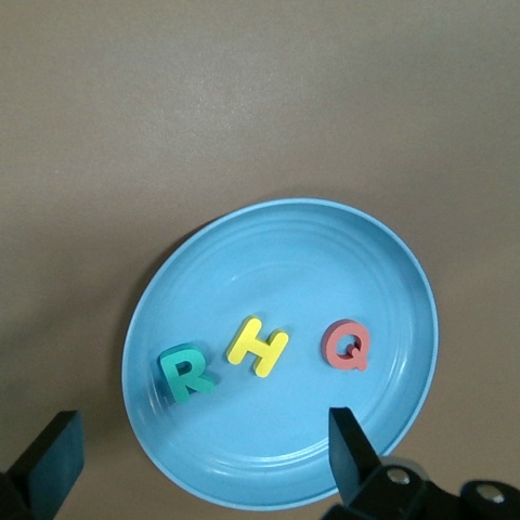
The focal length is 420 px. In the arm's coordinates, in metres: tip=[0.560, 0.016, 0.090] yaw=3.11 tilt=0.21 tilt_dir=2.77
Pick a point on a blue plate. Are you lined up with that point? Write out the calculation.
Blue plate: at (302, 264)
Spot straight below the gripper: (184, 334)
Offset right in the picture ≈ 0.074 m
Offset up in the picture ≈ 0.038 m
Picture right, in the arm's axes = (cos(yaw), sin(yaw)) = (cos(3.11), sin(3.11)) = (-1.000, 0.032)
Picture up, in the arm's axes = (-sin(yaw), cos(yaw)) = (-0.032, -1.000)
Move = offset right × picture right + offset up × picture up = 0.074 × (-1.000, 0.032) + 0.038 × (-0.032, -1.000) = (-0.075, -0.036) m
Goal = tip + move = (0.560, 0.016) + (-0.075, -0.036) = (0.485, -0.020) m
Length of the move = √((-0.075)² + (-0.036)²) = 0.083 m
Lined up (within 0.02 m)? 0.083 ≥ 0.02, so no
